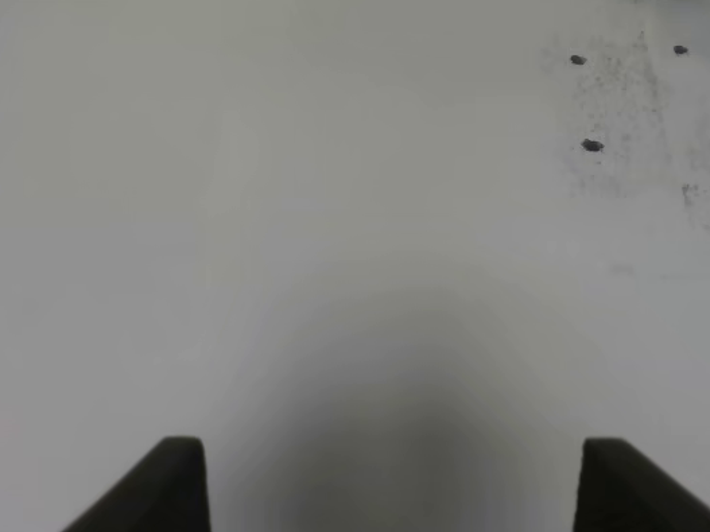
### how far away is the spot at pixel (142, 513) from the camera in this shot
From the lens, the spot at pixel (142, 513) is about 9.5cm away.

### whether the spot at pixel (658, 481) is farther from the viewer than the spot at pixel (586, 295)
Yes or no?
No.

### Tell me the distance from the viewpoint to the spot at pixel (103, 72).
The depth of the spot at pixel (103, 72) is 44.1cm.

### the camera and the spot at pixel (453, 338) less than 16cm apart? Yes or no?
No.

### Find the depth of the spot at pixel (569, 214).
The distance between the lens and the spot at pixel (569, 214) is 39.5cm.

### How far back from the lens is the spot at pixel (617, 164)?
The distance from the camera to the spot at pixel (617, 164) is 41.4cm.

### Please compute the straight-line distance between the spot at pixel (453, 338) and the spot at pixel (658, 481).
The vector from the spot at pixel (453, 338) to the spot at pixel (658, 481) has a length of 24.9cm.

